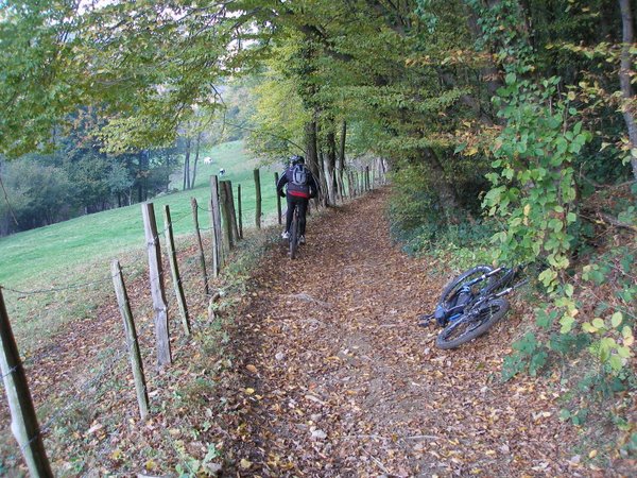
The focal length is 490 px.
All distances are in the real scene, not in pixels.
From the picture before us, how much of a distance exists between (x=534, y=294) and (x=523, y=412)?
70.3 inches

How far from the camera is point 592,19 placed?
814cm

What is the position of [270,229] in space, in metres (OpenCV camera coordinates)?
(-1.27, -0.24, 12.88)

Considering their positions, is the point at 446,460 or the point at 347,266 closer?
the point at 446,460

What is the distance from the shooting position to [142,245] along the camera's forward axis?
1947 cm

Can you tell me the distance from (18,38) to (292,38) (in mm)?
7631

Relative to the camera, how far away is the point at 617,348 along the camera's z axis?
3.12 metres

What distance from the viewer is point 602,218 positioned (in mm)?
5395

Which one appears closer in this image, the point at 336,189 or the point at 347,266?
the point at 347,266

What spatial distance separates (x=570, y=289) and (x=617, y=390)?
0.95 m

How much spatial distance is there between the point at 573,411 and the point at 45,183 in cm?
4512

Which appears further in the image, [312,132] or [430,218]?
[312,132]

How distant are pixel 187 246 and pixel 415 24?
361 inches

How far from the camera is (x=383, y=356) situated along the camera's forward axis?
6016 millimetres

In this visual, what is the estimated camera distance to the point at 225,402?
4.60 m

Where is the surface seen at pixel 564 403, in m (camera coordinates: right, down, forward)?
(2.14, 1.43, 4.27)

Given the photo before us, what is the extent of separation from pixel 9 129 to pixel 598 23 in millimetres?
9591

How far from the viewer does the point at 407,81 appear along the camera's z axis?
31.5 feet

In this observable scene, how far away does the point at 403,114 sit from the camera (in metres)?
9.81

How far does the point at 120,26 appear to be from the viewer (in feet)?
27.6

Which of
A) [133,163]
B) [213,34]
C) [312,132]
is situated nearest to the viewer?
[213,34]

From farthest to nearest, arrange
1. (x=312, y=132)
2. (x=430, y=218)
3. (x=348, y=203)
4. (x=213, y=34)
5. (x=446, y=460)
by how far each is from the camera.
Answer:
(x=348, y=203) > (x=312, y=132) > (x=430, y=218) > (x=213, y=34) > (x=446, y=460)

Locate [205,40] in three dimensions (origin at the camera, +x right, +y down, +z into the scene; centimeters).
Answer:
(-209, -367, 907)
